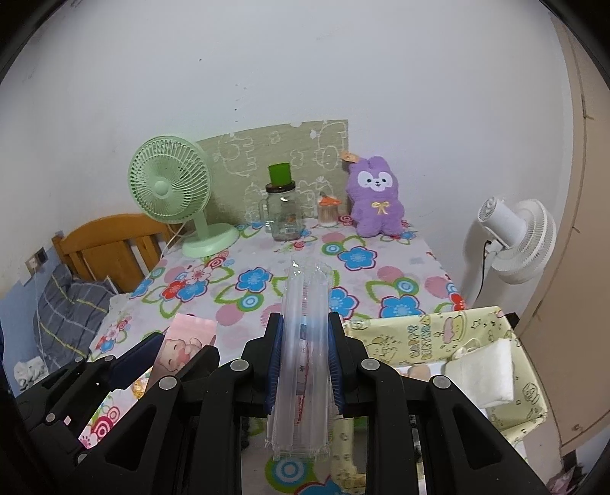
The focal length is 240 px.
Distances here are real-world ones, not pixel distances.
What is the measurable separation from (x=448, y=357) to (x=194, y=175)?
1.807ft

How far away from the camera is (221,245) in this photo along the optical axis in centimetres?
59.4

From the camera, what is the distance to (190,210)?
48.9cm

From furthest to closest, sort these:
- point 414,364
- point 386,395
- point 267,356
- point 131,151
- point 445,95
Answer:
point 131,151 > point 445,95 > point 414,364 > point 267,356 > point 386,395

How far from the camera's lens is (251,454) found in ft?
0.630

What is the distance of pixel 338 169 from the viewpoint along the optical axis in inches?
24.57

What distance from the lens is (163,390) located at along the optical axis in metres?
0.060

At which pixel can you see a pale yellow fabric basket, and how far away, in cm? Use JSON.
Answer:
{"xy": [439, 331], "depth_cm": 21.7}

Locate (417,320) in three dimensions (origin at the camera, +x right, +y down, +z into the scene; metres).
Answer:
(0.116, 0.061, 0.214)

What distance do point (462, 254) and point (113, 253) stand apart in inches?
56.16

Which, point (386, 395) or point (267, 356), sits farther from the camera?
point (267, 356)

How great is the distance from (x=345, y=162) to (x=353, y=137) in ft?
0.249

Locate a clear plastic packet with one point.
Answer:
(305,343)

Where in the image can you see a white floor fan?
(511, 236)

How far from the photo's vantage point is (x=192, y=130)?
1.836ft

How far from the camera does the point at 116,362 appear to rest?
9.7cm

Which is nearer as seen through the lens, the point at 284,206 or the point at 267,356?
the point at 267,356

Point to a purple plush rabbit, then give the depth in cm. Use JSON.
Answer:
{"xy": [376, 198], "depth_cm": 53.5}

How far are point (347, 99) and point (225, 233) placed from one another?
0.499 m

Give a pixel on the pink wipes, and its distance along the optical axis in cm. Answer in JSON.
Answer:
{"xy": [187, 347], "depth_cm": 13.5}

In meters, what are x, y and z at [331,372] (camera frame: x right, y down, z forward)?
(0.011, 0.046, 0.088)

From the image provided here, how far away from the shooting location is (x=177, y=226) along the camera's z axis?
27.71 inches
